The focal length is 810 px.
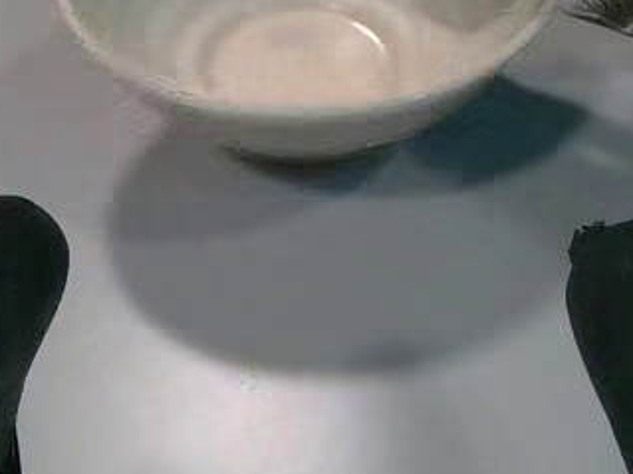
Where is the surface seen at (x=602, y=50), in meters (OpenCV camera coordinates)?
(0.115, -0.076, 0.331)

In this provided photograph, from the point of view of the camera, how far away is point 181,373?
232 mm

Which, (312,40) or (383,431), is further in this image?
(312,40)

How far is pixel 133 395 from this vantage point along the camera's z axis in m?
0.23

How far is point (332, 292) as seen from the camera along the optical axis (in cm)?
25.1

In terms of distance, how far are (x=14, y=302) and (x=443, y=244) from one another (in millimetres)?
193

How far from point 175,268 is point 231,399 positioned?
5.1 centimetres

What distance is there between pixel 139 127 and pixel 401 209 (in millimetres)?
108

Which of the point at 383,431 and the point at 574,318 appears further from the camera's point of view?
the point at 383,431

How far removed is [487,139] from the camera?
0.30 m

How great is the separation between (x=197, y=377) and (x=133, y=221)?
6.7 centimetres

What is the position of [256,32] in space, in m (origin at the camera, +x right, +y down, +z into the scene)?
(-0.024, -0.081, 0.315)

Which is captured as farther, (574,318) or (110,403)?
(110,403)

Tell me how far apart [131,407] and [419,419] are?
79 mm

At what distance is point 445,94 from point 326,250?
0.07 meters

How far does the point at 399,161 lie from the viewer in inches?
11.36

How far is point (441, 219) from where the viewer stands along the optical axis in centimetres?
27.0

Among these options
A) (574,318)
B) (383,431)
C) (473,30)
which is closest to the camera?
(574,318)

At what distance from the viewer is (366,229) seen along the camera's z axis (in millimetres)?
268

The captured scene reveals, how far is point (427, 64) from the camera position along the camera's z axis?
297 mm

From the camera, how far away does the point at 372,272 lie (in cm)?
25.6

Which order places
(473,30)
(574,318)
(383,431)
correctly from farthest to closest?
(473,30) → (383,431) → (574,318)

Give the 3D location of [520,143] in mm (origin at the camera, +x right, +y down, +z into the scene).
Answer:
(73, -34, 296)
